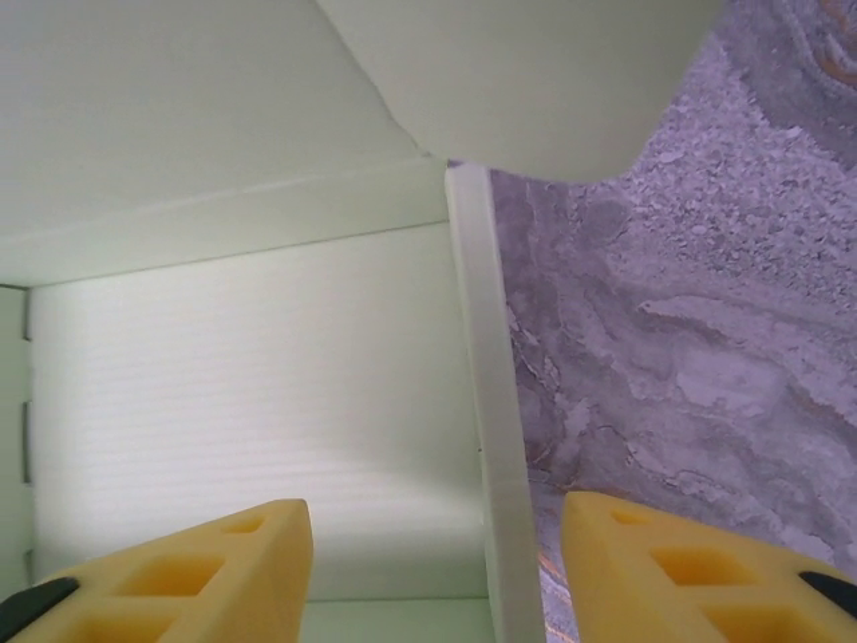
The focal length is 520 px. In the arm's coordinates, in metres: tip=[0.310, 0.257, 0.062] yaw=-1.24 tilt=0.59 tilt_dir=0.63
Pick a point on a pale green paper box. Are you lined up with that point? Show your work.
Pale green paper box: pixel (240, 389)
Spot straight below the gripper: (469, 475)
Offset right in the image ≈ -0.067 m
Offset up in the image ≈ 0.024 m
Image right, in the arm's axes = (cos(yaw), sin(yaw)) = (cos(-1.24), sin(-1.24)) = (0.325, -0.946)
Image up, in the arm's axes = (-sin(yaw), cos(yaw)) = (0.946, 0.325)
Move = offset right × image right + offset up × image up = -0.067 × (0.325, -0.946) + 0.024 × (0.946, 0.325) = (0.001, 0.071) m
New position = tip + move = (0.310, 0.257) + (0.001, 0.071) = (0.311, 0.328) m
Length of the move = √(0.001² + 0.071²) = 0.071 m
Lined up (within 0.02 m)? 0.071 ≥ 0.02, so no
